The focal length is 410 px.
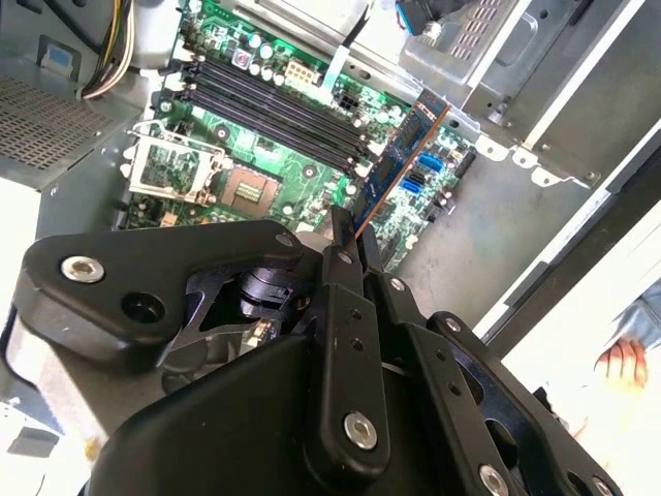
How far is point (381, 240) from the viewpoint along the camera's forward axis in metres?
0.378

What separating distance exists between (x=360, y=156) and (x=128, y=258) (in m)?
0.268

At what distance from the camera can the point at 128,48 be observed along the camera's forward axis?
280 mm

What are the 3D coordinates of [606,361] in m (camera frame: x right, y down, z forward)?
(0.541, 0.222, 0.788)

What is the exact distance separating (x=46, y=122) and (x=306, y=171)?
0.178 m

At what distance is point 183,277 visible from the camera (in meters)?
0.080

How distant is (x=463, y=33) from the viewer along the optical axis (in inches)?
8.37

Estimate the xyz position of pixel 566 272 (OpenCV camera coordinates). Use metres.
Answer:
(0.125, 0.013, 0.214)

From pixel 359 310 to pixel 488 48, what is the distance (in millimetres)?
148

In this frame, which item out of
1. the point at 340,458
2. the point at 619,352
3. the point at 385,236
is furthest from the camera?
the point at 619,352

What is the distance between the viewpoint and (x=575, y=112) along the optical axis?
26.0 cm

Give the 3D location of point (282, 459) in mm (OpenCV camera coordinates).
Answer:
(-7, 32, 61)

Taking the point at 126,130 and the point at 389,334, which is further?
the point at 126,130

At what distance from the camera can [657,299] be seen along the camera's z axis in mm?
816

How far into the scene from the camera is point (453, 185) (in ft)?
1.160

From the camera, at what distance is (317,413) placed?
2.53 inches

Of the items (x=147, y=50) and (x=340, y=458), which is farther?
(x=147, y=50)

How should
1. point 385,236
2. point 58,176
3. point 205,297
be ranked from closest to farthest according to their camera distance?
point 205,297, point 58,176, point 385,236

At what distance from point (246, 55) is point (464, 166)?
19.3 cm

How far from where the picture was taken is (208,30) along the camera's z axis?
0.278 metres

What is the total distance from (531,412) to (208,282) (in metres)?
0.079

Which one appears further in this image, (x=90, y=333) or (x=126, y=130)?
(x=126, y=130)

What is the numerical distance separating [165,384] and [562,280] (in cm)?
21.2
